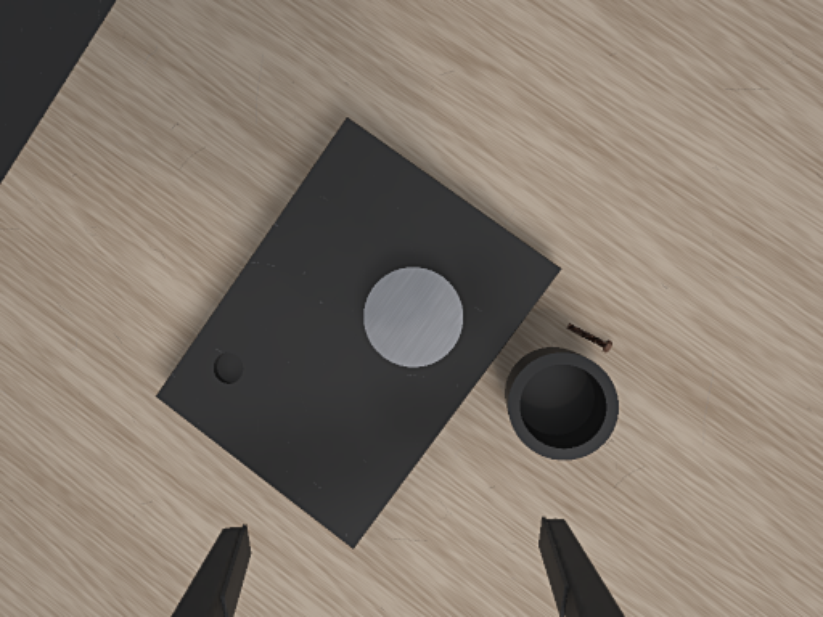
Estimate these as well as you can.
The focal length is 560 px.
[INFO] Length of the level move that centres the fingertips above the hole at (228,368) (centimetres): 9.0
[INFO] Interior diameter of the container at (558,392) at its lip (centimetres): 3.2
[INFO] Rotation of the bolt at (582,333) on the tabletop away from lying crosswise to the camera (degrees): 28
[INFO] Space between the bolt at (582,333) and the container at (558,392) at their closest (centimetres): 0.6
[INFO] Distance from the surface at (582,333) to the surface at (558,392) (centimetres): 2.7
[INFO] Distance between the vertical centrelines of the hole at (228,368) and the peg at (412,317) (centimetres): 8.4
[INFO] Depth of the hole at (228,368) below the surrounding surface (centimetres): 0.4
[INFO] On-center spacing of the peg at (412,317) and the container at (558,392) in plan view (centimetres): 6.7
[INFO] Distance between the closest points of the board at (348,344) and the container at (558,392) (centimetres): 0.9
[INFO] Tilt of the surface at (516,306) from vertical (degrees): 90
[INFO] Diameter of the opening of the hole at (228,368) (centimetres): 1.3
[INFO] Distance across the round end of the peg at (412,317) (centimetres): 4.0
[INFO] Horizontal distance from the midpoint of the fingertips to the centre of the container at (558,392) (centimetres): 5.3
